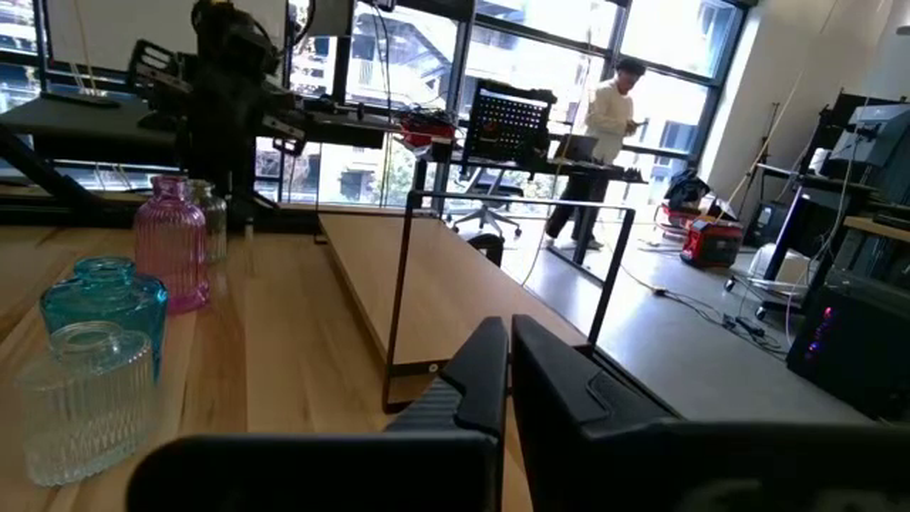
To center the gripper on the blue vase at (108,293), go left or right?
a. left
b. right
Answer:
a. left
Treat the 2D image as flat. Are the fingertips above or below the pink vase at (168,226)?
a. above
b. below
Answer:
b. below
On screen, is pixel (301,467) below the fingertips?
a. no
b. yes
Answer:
b. yes
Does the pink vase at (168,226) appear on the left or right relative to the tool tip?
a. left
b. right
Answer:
a. left
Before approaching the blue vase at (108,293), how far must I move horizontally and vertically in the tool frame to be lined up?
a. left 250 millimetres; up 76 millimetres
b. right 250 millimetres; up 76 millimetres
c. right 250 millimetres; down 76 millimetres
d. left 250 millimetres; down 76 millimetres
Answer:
d. left 250 millimetres; down 76 millimetres
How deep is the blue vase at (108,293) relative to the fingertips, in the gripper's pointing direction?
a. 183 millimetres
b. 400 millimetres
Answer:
a. 183 millimetres
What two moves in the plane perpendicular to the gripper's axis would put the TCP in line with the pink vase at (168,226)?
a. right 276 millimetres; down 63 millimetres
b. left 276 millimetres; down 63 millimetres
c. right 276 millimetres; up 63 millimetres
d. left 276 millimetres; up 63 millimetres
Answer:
b. left 276 millimetres; down 63 millimetres
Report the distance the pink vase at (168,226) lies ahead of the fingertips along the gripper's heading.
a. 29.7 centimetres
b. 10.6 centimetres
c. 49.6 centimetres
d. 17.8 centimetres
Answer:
a. 29.7 centimetres
